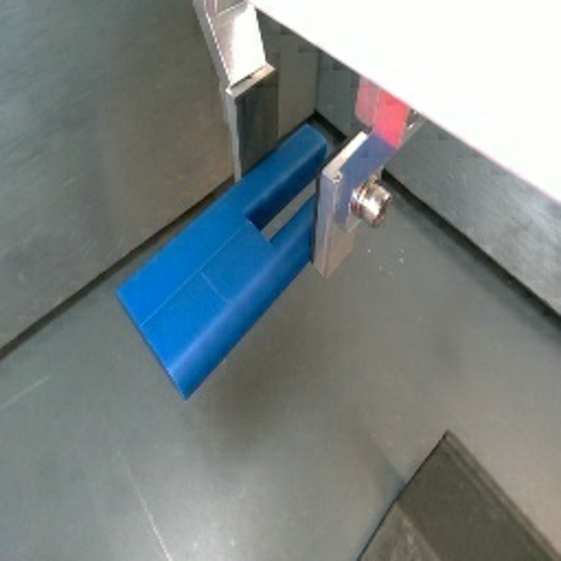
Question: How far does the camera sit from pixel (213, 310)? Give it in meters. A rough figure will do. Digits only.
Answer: 0.11

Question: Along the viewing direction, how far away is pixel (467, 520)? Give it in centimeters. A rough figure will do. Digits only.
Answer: 16

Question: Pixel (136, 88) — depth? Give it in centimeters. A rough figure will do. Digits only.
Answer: 24

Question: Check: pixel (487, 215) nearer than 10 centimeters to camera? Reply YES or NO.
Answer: NO

